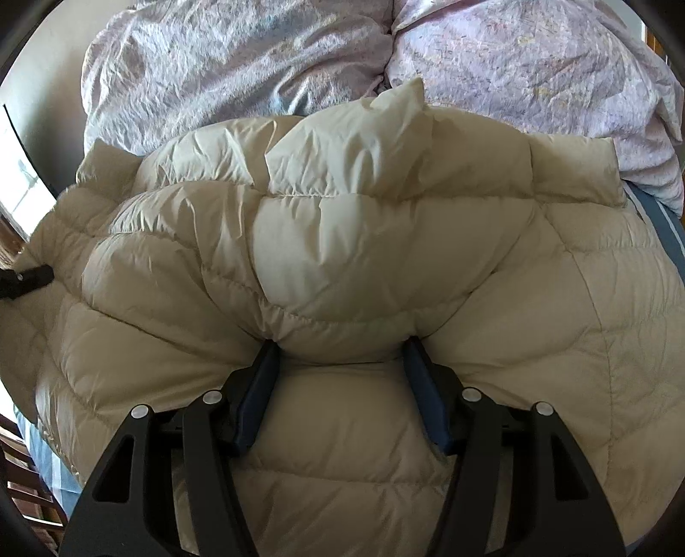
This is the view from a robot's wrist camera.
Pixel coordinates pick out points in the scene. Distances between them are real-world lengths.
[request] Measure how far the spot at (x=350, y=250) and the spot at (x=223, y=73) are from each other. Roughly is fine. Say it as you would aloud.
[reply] Thirty-four centimetres
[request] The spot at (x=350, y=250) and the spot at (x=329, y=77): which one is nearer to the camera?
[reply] The spot at (x=350, y=250)
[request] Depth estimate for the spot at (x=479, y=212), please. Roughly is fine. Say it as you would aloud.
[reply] Ten centimetres
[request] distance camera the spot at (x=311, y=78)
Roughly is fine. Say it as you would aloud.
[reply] Twenty-four centimetres
